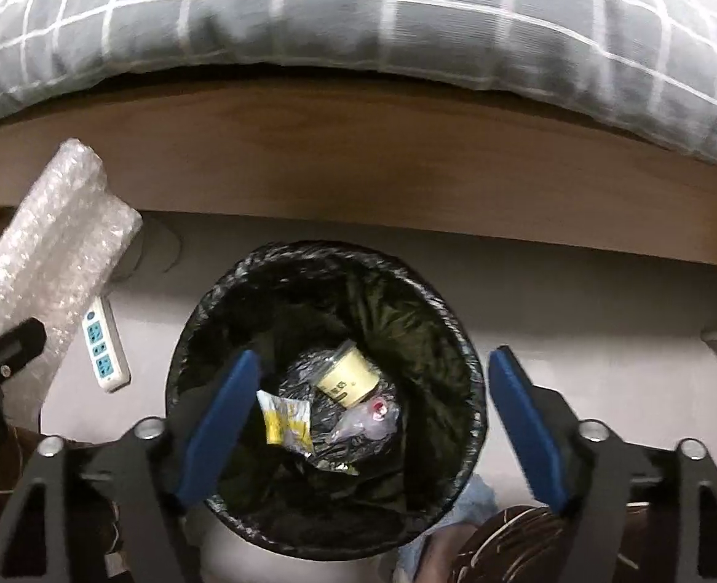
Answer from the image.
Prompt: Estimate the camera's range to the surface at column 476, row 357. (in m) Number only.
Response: 0.309

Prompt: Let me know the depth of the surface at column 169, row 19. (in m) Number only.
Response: 0.129

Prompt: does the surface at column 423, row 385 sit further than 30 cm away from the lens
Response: yes

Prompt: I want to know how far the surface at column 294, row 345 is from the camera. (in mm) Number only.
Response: 477

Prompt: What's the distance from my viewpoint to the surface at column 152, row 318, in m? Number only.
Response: 0.591

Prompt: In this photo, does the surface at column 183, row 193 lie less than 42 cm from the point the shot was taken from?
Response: yes

